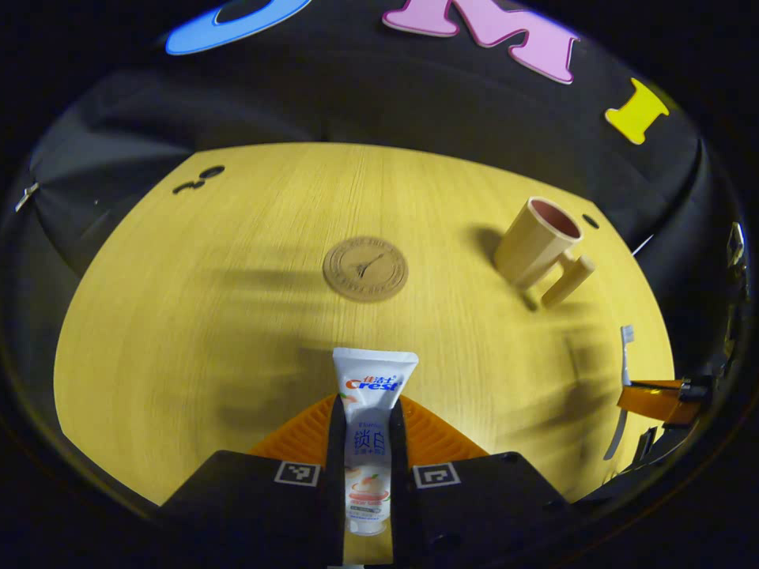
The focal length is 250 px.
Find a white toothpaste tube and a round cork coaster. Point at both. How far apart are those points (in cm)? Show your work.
White toothpaste tube: pixel (373, 372), depth ≈ 11.7 cm
Round cork coaster: pixel (366, 263), depth ≈ 27.1 cm
Gap in the image plane ≈ 7.9 cm
Depth gap = 27.1 - 11.7 = 15.4 cm
Total distance = √(gap in the image plane² + depth gap²) = √(7.9² + 15.4²) = 17.3 cm
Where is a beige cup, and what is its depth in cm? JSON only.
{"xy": [541, 235], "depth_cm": 19.8}
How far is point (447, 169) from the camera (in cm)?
43.3
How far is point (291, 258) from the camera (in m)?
0.264
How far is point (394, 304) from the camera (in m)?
0.246
